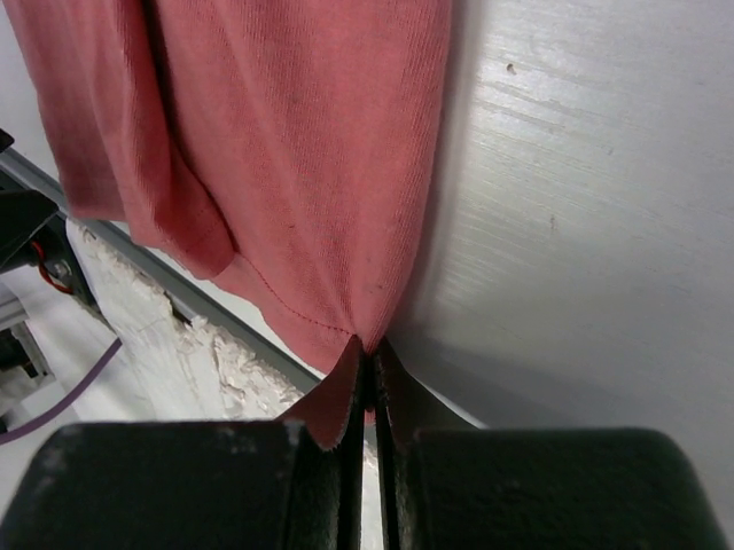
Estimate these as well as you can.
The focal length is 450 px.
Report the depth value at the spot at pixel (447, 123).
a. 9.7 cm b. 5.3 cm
a
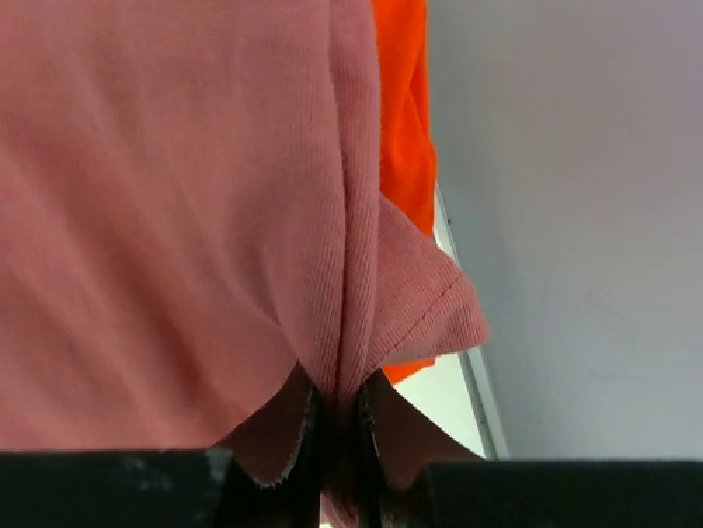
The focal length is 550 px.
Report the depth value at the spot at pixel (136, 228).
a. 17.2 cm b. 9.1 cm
a
